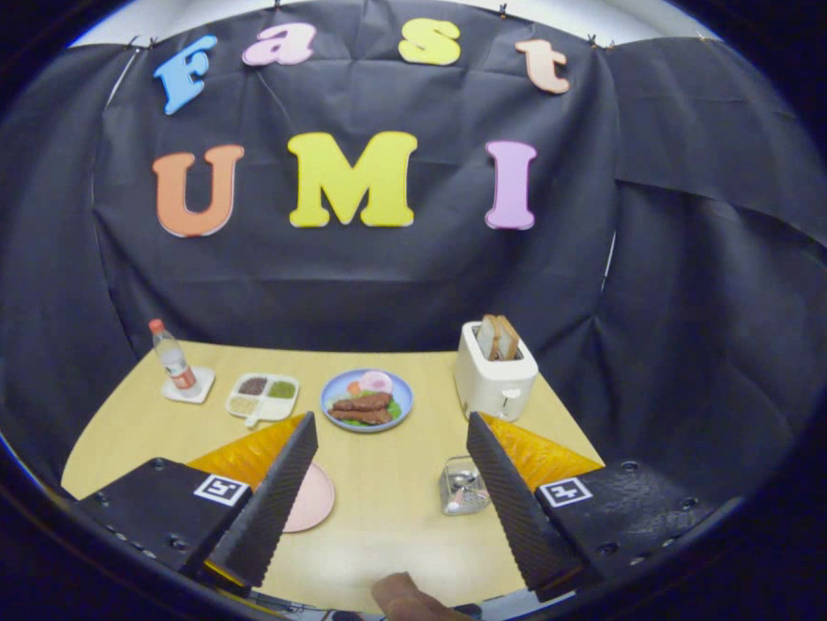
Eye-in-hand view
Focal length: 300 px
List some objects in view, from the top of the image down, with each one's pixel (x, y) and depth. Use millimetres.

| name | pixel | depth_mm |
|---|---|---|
| yellow letter | [380, 172] | 784 |
| purple letter | [509, 210] | 837 |
| orange letter | [173, 214] | 716 |
| bread slice | [488, 333] | 610 |
| bread slice | [507, 340] | 570 |
| plastic bottle | [171, 354] | 496 |
| white coaster | [204, 377] | 609 |
| blue plate | [335, 389] | 648 |
| white toaster | [501, 389] | 502 |
| grilled meat | [373, 401] | 588 |
| white divided dish | [265, 407] | 557 |

